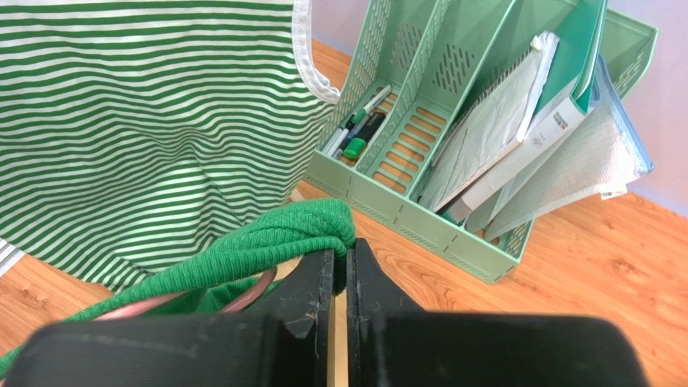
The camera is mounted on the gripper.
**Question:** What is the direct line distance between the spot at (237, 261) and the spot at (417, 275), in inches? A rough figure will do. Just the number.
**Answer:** 19

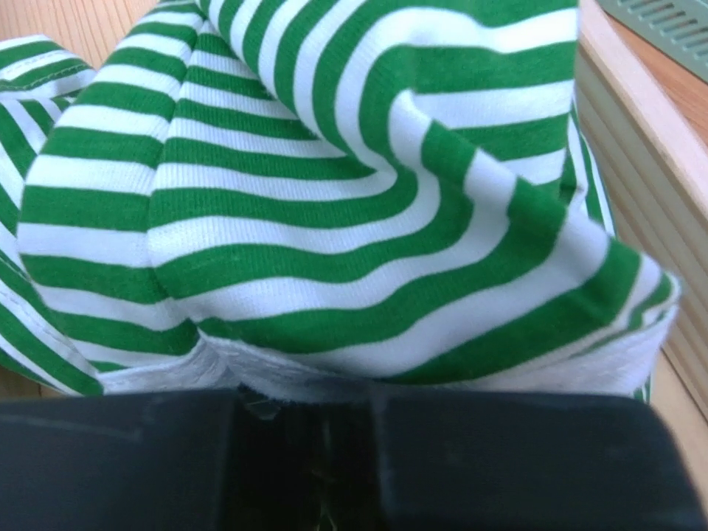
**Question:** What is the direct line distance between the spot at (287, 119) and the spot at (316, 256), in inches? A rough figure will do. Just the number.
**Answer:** 1

